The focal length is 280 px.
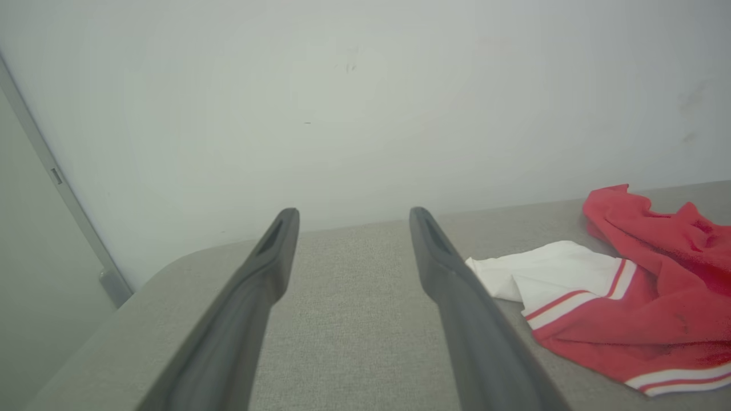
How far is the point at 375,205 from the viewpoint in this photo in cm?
66.3

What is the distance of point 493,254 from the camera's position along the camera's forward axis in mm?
340

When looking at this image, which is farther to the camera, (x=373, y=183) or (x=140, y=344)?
(x=373, y=183)

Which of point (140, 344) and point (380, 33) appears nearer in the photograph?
point (140, 344)

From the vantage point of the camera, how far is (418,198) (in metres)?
0.653

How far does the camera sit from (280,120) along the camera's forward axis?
0.585m

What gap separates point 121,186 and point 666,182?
4.324ft

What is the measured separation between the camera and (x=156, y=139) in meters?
0.604

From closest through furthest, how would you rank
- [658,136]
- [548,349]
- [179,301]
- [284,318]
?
[548,349]
[284,318]
[179,301]
[658,136]

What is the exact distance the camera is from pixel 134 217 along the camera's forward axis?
68.7 centimetres

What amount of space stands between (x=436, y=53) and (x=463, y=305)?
1.862 feet

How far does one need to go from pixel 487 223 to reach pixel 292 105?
1.426 feet

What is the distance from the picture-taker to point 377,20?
512 mm

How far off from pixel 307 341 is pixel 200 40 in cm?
57.5

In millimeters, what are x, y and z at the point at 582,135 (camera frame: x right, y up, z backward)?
(480, 136, -592)

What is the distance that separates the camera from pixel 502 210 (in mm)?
453

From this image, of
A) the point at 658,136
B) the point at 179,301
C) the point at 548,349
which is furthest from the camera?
the point at 658,136

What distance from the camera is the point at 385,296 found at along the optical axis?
0.305 metres

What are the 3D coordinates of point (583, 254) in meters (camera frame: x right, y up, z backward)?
(0.236, -0.062, -0.291)

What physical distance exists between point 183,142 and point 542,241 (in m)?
0.702

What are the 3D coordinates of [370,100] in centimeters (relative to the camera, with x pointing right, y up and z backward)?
(1.5, 19.7, -56.8)

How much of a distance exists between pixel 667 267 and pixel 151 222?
0.931 metres
